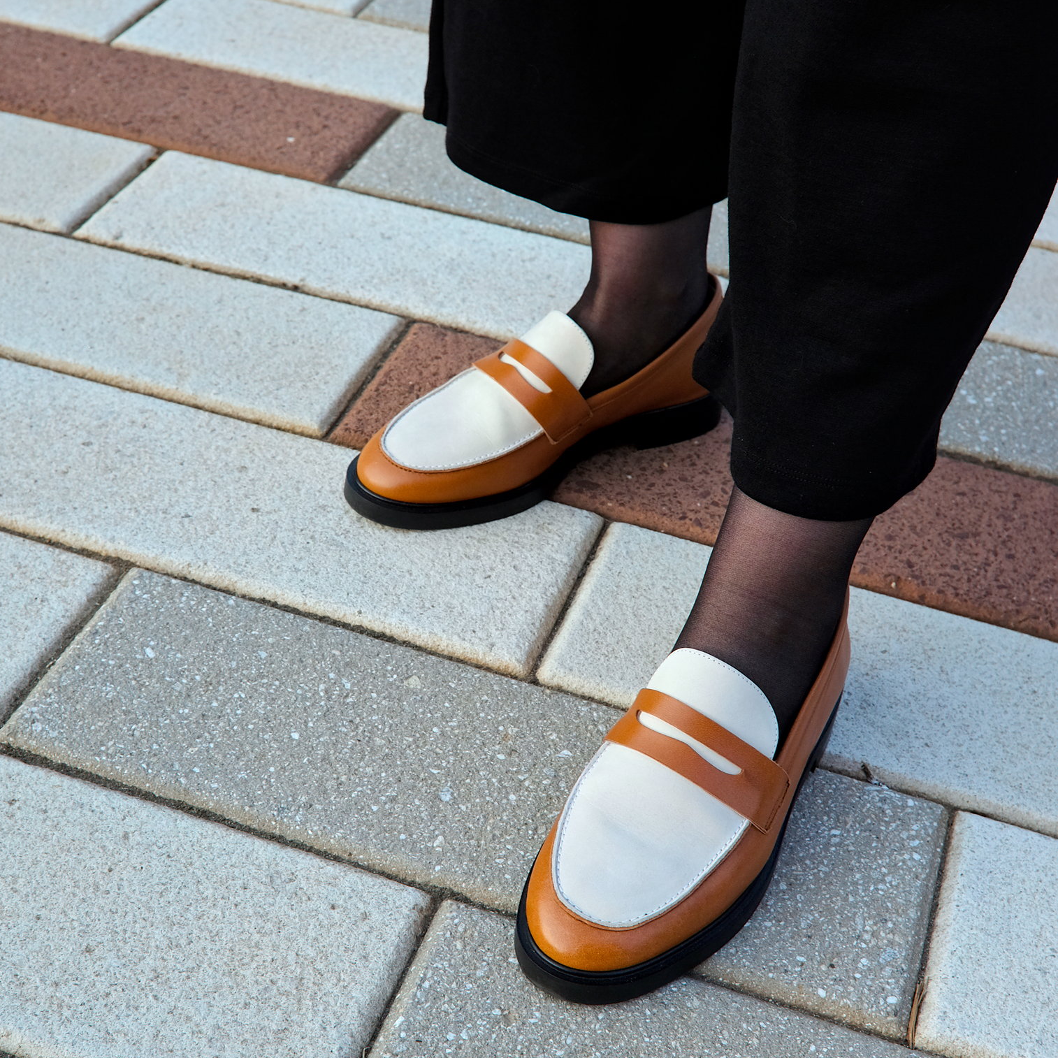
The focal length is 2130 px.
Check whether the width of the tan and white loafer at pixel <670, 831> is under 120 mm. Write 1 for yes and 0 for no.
1
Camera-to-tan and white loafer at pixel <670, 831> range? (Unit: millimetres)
Close to 893 mm.
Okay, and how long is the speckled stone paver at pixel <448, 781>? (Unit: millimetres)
Roughly 405 mm.
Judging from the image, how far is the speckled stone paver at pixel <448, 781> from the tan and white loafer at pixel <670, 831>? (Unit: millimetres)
I'd say 114 mm.
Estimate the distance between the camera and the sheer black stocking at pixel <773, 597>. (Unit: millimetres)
Estimated at 916 mm.
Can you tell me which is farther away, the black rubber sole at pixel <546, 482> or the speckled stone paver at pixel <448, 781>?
That's the black rubber sole.
